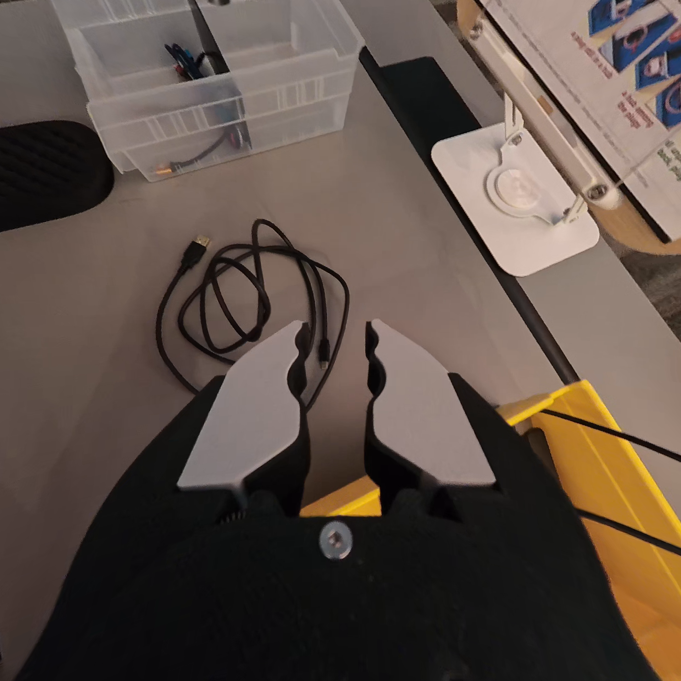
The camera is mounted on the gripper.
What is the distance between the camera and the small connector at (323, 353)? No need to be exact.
31 cm
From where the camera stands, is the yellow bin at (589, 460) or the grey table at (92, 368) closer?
the yellow bin
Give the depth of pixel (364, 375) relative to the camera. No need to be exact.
31 cm
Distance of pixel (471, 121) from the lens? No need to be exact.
43 cm
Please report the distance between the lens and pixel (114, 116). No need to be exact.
27 cm
